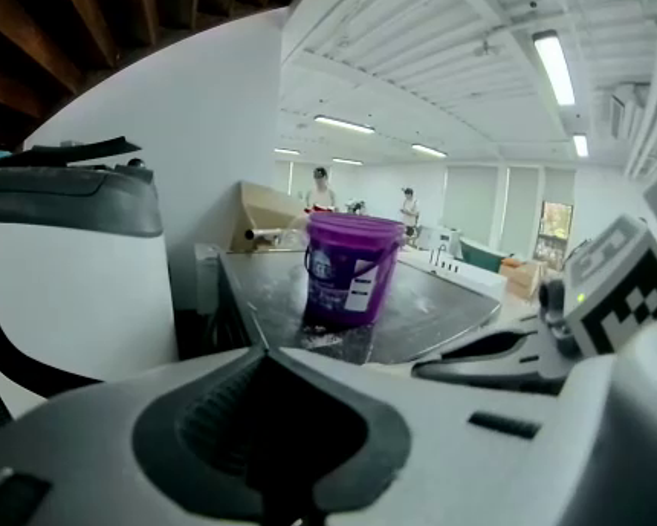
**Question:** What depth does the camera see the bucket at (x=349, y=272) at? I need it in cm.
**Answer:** Roughly 34.5 cm.

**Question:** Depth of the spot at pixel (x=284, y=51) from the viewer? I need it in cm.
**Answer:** Roughly 152.3 cm.

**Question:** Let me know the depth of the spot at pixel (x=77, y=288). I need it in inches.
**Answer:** Roughly 7.0 in.

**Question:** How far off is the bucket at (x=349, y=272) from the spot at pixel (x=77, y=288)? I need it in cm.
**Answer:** Roughly 37.1 cm.

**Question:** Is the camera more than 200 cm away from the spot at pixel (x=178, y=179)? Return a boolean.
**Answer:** False

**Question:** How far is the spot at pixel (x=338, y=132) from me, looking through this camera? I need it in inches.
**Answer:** Roughly 180.1 in.

